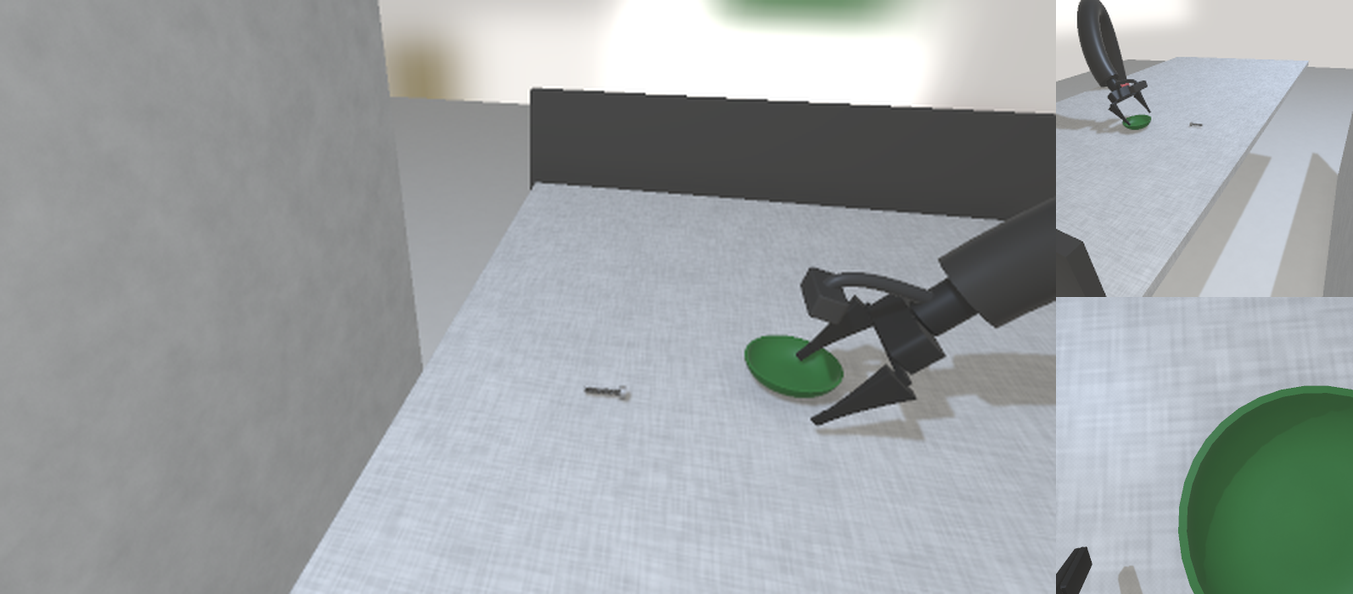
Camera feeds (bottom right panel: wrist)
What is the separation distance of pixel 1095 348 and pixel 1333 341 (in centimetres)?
12.2

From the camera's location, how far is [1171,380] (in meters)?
0.13

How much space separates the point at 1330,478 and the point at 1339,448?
0.044 ft

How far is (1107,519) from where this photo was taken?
0.12 meters

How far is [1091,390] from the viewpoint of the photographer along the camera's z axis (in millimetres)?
134

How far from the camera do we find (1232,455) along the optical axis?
0.11 meters

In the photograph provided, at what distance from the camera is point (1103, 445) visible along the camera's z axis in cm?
12.6

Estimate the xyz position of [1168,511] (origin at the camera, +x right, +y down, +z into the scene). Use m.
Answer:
(-0.016, 0.030, 0.117)

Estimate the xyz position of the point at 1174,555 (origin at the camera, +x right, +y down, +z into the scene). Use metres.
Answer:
(-0.013, 0.048, 0.112)

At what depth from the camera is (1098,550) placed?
0.374 feet

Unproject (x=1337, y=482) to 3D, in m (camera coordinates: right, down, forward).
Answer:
(0.057, 0.016, 0.113)

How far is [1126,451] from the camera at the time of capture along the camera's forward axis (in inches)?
4.92

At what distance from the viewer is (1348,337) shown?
135mm

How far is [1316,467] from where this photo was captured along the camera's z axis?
115mm
